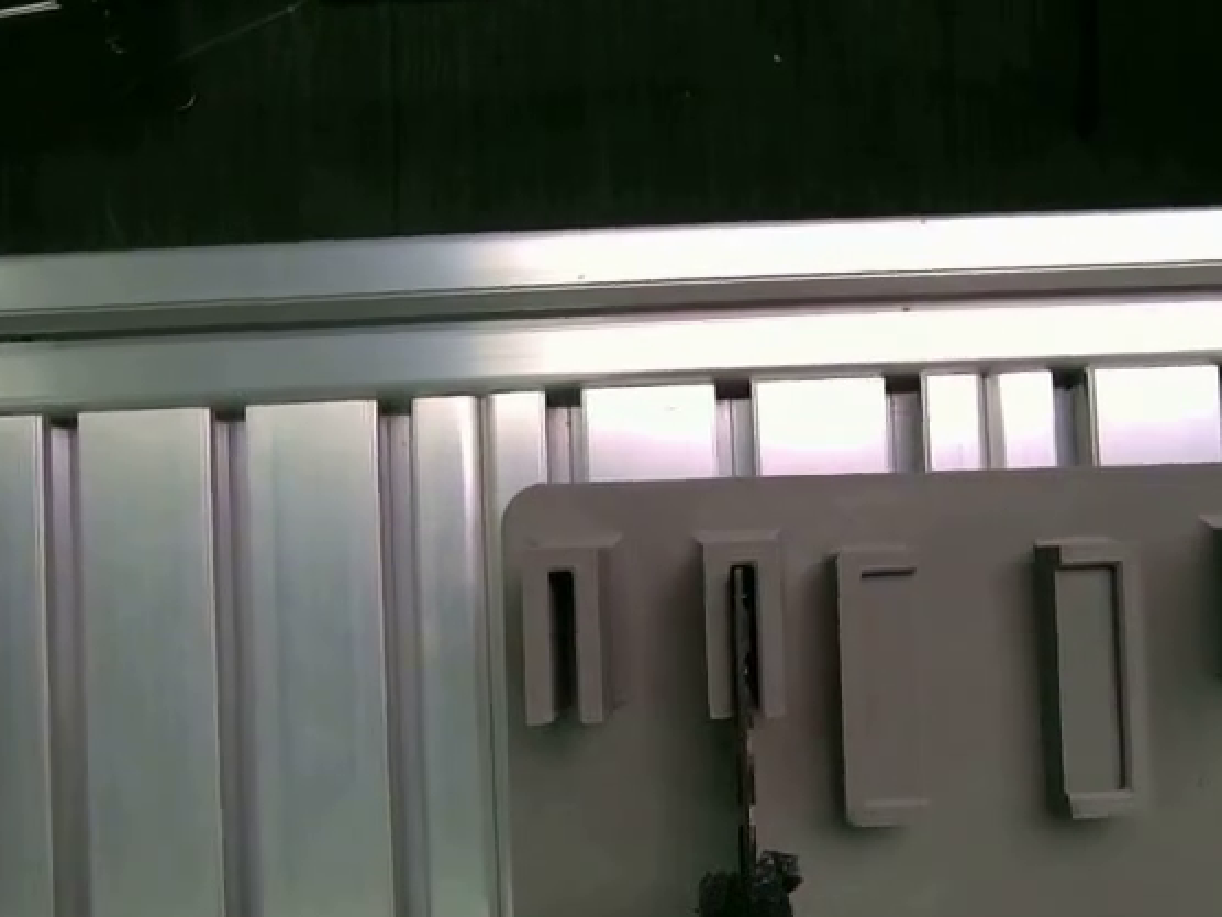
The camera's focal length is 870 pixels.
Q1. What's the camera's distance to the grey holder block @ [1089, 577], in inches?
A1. 7.4 inches

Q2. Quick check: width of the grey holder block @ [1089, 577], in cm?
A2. 2.1 centimeters

